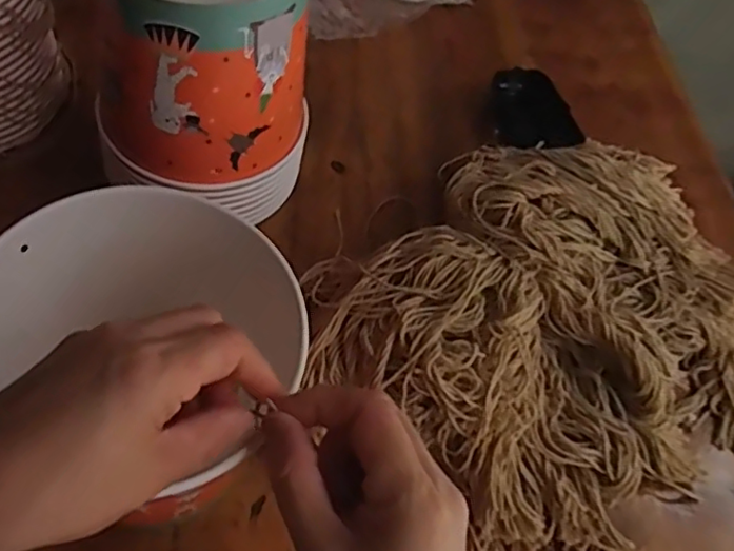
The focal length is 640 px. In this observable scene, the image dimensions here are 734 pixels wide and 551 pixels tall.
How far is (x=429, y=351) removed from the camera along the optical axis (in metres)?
0.384

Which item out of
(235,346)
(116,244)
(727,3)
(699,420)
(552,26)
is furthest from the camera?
(727,3)

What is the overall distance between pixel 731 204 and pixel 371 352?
37.8 centimetres

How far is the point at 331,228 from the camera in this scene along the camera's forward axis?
509 mm

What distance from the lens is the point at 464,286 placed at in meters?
0.416

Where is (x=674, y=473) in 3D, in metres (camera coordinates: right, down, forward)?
(0.180, 0.119, 0.447)

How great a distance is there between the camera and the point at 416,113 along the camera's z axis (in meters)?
0.601

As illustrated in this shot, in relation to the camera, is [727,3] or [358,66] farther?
[727,3]

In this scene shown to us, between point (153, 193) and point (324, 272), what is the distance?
0.473 ft

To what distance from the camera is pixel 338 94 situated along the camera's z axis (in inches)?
23.42

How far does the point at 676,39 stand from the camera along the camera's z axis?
3.111 ft

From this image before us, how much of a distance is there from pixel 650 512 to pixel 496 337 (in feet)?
0.481

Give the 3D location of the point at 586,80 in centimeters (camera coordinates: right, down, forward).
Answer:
(20.4, -19.1, 66.9)

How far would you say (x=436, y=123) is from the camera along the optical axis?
0.586m

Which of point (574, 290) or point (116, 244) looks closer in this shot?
point (116, 244)

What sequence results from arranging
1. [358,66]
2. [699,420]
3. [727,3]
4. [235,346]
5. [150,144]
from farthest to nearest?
1. [727,3]
2. [358,66]
3. [699,420]
4. [150,144]
5. [235,346]

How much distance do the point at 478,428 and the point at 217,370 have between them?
194mm

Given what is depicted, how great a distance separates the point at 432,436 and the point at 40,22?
0.411 meters

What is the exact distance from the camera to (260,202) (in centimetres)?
49.4

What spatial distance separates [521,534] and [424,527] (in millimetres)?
181

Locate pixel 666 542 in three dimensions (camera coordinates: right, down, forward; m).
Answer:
(0.170, 0.157, 0.438)

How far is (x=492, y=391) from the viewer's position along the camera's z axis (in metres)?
0.391

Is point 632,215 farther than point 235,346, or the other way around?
point 632,215
